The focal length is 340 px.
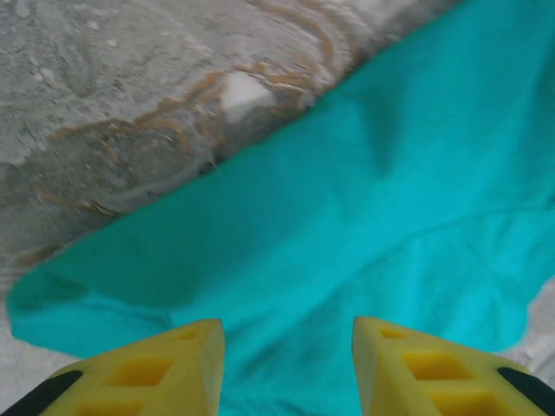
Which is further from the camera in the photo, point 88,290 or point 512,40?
point 512,40

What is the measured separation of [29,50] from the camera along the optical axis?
102 millimetres

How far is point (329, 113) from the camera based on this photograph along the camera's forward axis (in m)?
0.131

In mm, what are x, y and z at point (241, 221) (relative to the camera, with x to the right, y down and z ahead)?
(-14, 4, 118)

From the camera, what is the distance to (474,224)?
6.45 inches

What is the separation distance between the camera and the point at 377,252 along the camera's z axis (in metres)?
0.143

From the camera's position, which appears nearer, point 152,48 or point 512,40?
point 152,48

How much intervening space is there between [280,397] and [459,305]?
0.322ft

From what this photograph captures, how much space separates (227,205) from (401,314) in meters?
0.100

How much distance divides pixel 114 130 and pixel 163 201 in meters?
0.030

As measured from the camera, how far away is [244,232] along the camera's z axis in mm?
118

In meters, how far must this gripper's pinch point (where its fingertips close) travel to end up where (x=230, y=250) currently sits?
0.037

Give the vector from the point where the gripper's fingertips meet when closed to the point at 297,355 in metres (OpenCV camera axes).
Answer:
(0.006, 0.029, 0.054)

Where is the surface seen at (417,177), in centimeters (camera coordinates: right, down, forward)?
(5.4, -1.2, 13.4)

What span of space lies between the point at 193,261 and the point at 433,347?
7.7cm

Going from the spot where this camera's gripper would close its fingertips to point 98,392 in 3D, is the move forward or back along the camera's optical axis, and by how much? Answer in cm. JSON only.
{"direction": "back", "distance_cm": 3.5}

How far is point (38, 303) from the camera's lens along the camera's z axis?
0.104 meters

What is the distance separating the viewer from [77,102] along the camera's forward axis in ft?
0.363

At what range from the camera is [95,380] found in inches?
2.40

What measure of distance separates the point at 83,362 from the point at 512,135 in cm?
18.6

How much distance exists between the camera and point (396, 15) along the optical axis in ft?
0.492

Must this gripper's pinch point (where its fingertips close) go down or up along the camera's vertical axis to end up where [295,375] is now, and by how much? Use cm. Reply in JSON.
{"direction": "down", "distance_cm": 3.8}

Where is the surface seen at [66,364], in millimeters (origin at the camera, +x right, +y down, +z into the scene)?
(-83, 60, 130)

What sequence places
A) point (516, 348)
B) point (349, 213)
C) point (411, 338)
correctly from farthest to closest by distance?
point (516, 348)
point (349, 213)
point (411, 338)

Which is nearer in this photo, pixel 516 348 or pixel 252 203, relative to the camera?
pixel 252 203

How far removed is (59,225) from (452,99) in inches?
6.27

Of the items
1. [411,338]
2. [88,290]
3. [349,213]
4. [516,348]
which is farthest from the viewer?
[516,348]
